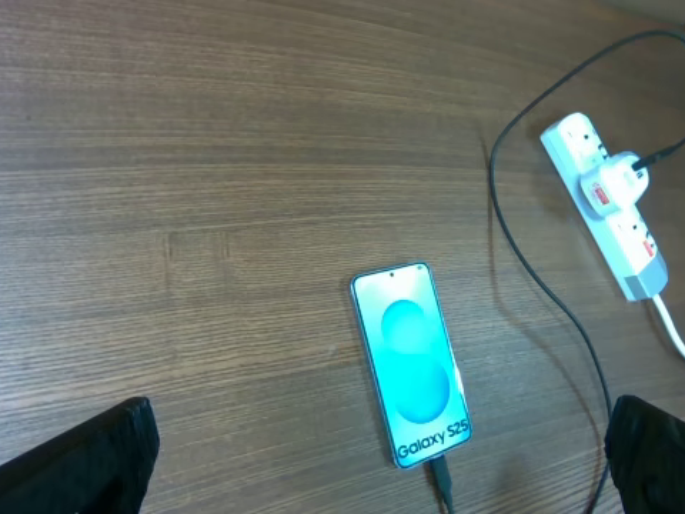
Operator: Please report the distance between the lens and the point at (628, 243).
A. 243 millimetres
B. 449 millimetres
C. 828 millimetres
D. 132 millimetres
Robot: B
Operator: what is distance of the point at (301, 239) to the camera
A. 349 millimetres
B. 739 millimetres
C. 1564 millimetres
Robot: A
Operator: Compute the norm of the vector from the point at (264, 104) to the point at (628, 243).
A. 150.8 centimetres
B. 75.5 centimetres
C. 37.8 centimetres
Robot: C
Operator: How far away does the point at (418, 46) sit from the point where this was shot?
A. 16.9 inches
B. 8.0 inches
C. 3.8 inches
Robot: A
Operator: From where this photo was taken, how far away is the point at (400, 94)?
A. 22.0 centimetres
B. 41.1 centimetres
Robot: B
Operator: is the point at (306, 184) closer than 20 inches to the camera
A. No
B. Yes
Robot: B
